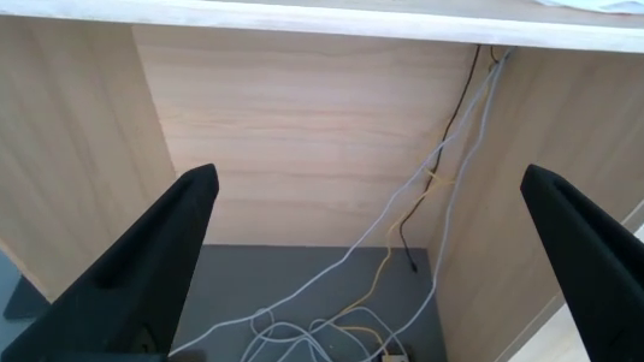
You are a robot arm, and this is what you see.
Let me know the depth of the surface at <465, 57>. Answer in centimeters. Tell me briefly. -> Somewhere near 84.5 cm.
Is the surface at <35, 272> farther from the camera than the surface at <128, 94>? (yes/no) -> no
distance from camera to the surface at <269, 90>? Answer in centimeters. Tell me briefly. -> That's 91.4 cm.
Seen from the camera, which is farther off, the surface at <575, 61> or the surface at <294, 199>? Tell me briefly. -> Looks like the surface at <294, 199>.
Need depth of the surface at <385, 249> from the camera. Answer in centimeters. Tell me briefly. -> 129.9 cm.
